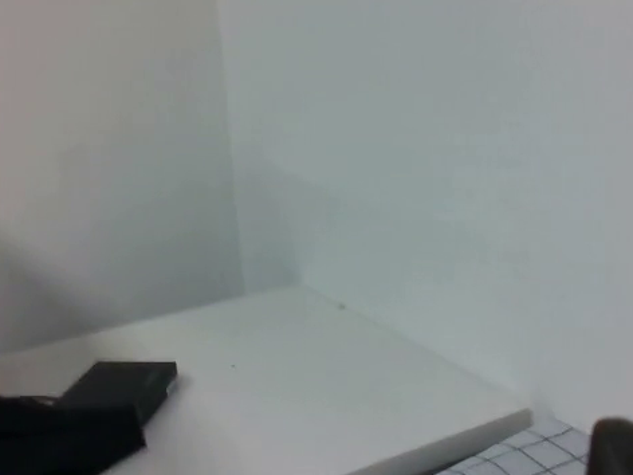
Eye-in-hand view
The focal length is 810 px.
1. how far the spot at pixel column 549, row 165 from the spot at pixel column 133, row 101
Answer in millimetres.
approx 756 millimetres
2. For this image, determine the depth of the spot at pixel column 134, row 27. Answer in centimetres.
Its depth is about 125.2 centimetres.
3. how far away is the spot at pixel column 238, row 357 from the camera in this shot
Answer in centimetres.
104.1 centimetres or so.
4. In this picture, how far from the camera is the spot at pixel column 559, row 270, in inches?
Roughly 29.4 inches from the viewpoint.
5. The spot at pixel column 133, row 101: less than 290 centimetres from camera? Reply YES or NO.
YES.
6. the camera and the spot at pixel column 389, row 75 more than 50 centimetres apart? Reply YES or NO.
YES.
